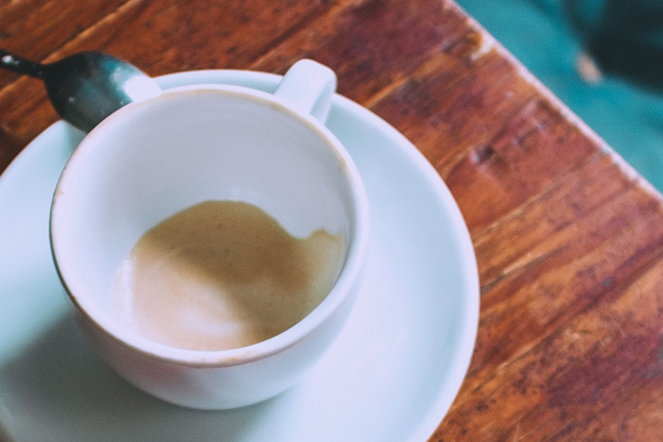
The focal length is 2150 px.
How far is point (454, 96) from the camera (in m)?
0.688
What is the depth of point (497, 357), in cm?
65.9
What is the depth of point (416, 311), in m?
0.645
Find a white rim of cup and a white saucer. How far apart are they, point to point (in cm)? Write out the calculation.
White rim of cup: at (268, 342), depth ~ 58.4 cm
White saucer: at (233, 441), depth ~ 63.2 cm
Offset in the image plane ~ 2.9 cm
Depth offset = 63.2 - 58.4 = 4.8 cm
Straight-line distance = sqrt(offset in the image plane**2 + depth offset**2) = sqrt(2.9**2 + 4.8**2) = 5.6 cm
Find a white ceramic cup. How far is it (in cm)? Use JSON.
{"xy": [185, 175], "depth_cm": 63.8}
